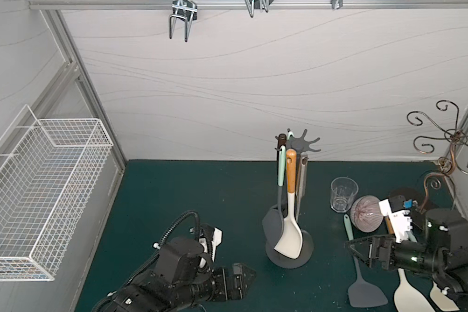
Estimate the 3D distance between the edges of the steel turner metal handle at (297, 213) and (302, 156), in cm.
17.5
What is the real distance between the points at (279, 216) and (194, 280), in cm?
34.2
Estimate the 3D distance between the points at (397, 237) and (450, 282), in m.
0.13
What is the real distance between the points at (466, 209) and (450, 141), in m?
0.42
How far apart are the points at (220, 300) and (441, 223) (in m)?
0.41
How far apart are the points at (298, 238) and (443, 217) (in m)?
0.38
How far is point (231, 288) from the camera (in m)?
0.64
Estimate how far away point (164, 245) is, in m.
0.54
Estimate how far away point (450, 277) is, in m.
0.56
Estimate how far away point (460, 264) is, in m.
0.59
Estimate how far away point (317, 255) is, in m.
0.99
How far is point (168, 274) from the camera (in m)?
0.54
